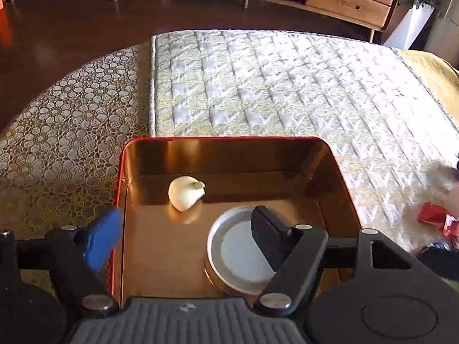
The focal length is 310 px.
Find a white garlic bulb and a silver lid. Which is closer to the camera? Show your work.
White garlic bulb: pixel (184, 193), depth ≈ 25.4 cm
Silver lid: pixel (237, 251), depth ≈ 22.2 cm
Depths: 22.2 < 25.4
Closer to the camera: silver lid
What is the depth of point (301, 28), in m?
1.528
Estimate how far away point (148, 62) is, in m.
0.440
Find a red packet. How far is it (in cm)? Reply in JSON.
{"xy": [433, 214], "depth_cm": 25.8}
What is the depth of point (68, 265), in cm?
7.4
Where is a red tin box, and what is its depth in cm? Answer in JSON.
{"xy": [336, 168], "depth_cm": 23.7}
